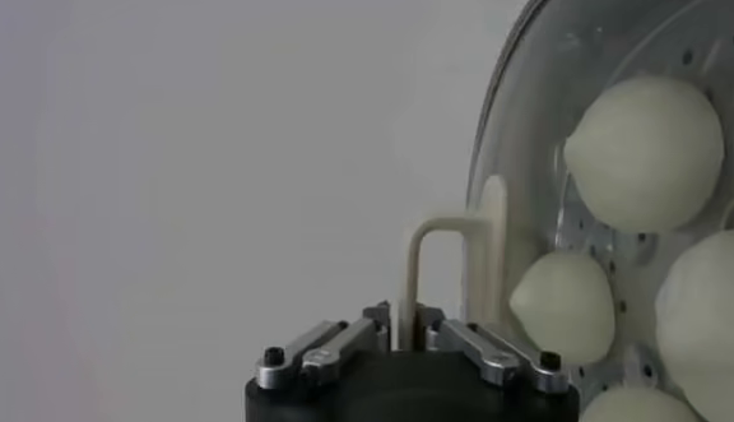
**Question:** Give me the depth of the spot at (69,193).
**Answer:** Approx. 46.3 cm.

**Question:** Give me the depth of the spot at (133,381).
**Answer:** Approx. 47.8 cm.

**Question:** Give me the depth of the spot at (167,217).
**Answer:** Approx. 47.0 cm.

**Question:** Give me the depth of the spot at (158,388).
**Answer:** Approx. 48.0 cm.

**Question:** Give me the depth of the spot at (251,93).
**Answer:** Approx. 46.6 cm.

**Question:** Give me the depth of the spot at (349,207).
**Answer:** Approx. 48.3 cm.

